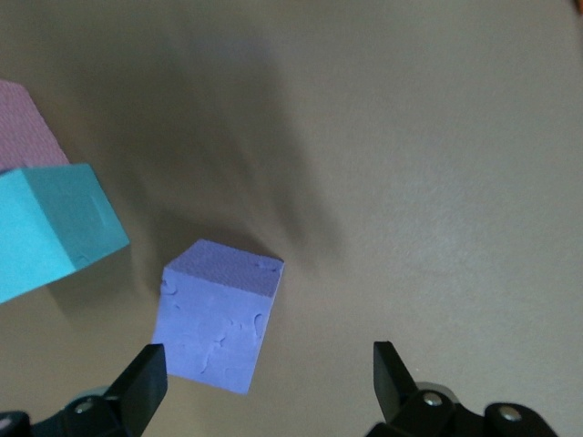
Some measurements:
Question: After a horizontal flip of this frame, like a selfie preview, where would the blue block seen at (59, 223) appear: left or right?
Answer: Right

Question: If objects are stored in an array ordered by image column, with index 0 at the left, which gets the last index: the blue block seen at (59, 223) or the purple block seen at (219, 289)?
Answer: The purple block

